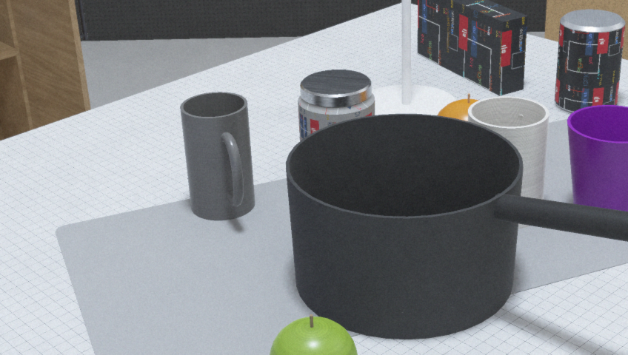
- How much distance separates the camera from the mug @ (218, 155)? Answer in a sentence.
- From the lens, the mug @ (218, 155) is about 98.7 cm away.
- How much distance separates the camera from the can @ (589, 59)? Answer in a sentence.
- From the lens, the can @ (589, 59) is about 117.8 cm away.
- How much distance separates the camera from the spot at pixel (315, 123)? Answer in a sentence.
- From the lens, the spot at pixel (315, 123) is about 106.2 cm away.
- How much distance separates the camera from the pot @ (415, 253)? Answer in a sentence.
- From the lens, the pot @ (415, 253) is about 79.1 cm away.
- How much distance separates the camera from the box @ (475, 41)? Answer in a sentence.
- From the lens, the box @ (475, 41) is about 129.3 cm away.
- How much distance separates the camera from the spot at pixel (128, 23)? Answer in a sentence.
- From the lens, the spot at pixel (128, 23) is about 419.1 cm away.
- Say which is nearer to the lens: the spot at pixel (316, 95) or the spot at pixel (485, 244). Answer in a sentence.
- For the spot at pixel (316, 95) versus the spot at pixel (485, 244), closer to the camera is the spot at pixel (485, 244).
